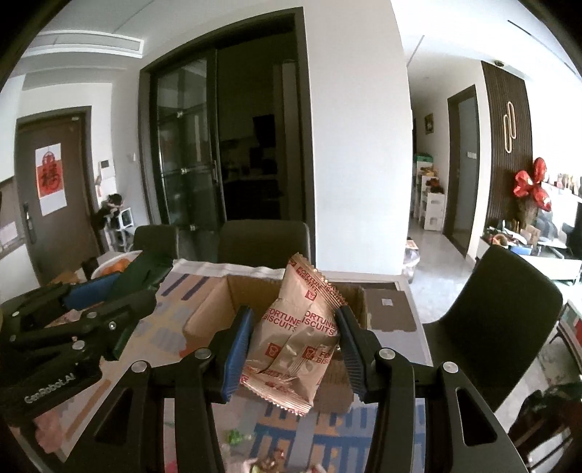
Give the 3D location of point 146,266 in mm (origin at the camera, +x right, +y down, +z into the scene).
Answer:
(-107, 12, 137)

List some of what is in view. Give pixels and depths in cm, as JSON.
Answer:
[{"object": "box", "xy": [226, 313], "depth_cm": 37.7}, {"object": "biscuit bag", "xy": [298, 335], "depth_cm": 10.2}, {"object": "green pack", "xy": [146, 269], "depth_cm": 13.4}]

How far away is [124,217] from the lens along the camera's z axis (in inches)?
68.87

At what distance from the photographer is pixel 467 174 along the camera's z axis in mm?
2337

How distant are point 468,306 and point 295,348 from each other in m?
0.739

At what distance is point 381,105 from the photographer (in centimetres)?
103.1

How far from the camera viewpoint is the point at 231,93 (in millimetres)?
1363

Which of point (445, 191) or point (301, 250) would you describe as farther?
point (445, 191)

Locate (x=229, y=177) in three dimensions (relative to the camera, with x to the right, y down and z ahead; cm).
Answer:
(-51.1, -57.9, 164.7)

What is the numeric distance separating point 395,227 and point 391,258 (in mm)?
215

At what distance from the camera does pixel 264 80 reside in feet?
4.299

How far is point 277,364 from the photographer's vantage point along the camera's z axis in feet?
0.325

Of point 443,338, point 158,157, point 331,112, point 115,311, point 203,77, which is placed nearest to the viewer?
point 115,311

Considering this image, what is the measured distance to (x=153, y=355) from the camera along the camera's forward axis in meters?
0.373

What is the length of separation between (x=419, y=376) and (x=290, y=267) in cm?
8.4

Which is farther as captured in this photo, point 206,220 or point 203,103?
point 206,220

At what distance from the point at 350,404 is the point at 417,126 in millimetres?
4972

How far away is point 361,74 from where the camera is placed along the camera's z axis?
3.180 ft
